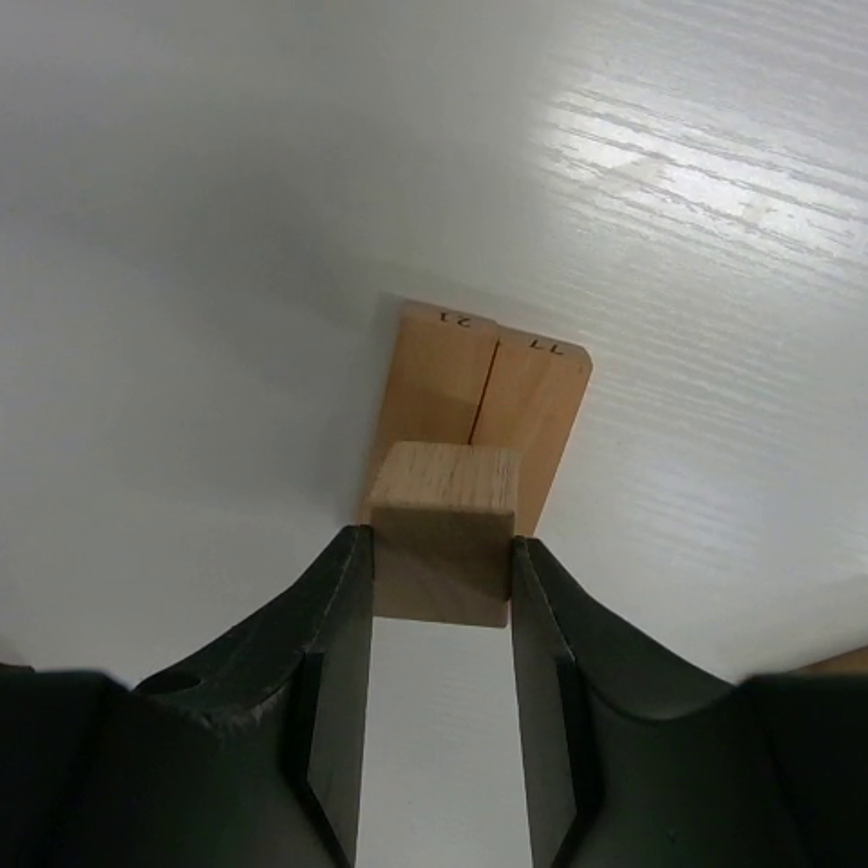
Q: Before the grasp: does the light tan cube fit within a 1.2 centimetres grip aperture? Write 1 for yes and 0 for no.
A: 0
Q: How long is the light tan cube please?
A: About 4 centimetres, I think.
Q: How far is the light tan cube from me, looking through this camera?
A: The depth is 14 centimetres.
